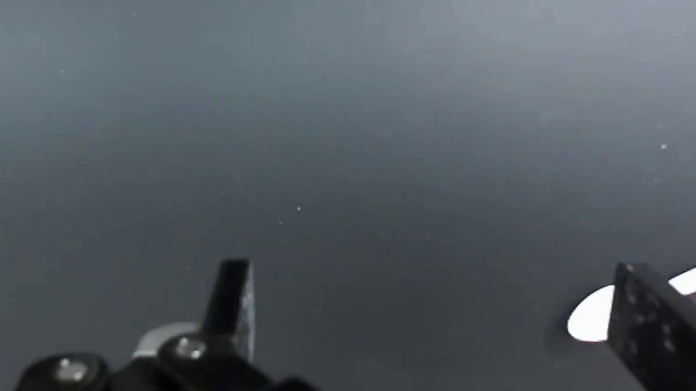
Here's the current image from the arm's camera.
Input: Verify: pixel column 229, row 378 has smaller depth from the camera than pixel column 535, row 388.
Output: Yep
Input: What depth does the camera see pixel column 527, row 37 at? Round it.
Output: I'd estimate 41 cm.
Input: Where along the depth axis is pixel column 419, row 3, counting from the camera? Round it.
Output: Maybe 42 cm.
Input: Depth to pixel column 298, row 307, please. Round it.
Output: It's roughly 44 cm from the lens.
